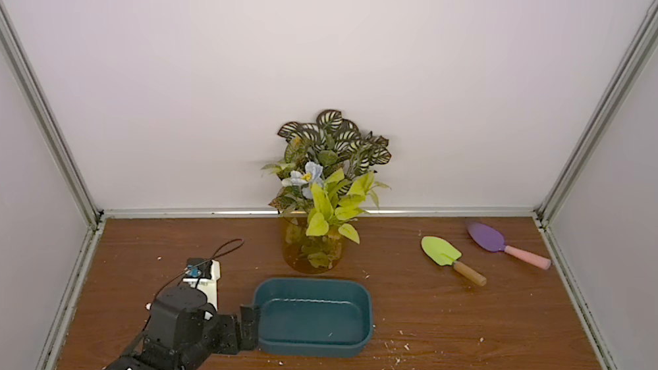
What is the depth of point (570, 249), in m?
1.204
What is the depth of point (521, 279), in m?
1.119
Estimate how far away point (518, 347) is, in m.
1.002
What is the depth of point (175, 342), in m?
0.581
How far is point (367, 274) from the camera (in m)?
1.115
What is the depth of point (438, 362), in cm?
97.1
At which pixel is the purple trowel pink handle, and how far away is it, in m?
(489, 238), 1.188 m
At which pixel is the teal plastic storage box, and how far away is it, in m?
(315, 318), 1.055 m
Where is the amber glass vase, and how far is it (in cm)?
(305, 253), 113.0 cm
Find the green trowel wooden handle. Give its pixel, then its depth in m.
(442, 252), 1.158 m
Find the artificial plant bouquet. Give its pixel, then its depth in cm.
(328, 164), 105.4 cm
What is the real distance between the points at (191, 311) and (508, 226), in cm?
93.8
